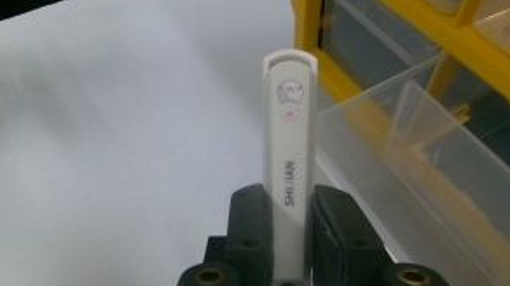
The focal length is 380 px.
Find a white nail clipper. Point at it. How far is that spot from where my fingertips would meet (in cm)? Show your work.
Where the fingertips would meet: pixel (284, 215), depth: about 11.2 cm
White nail clipper: pixel (289, 65), depth: about 8.4 cm
Forward = object depth - fingertip depth = 8.4 - 11.2 = -2.8 cm
Right of the fingertips: about -0.1 cm
Down from the fingertips: about -3.5 cm
Straight-line distance = sqrt(forward^2 + right^2 + down^2) = sqrt((-2.8)^2 + (-0.1)^2 + (-3.5)^2) = 4.5 cm
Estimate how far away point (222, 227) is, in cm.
27.4
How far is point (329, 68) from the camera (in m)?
0.315
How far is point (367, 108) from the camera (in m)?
0.209
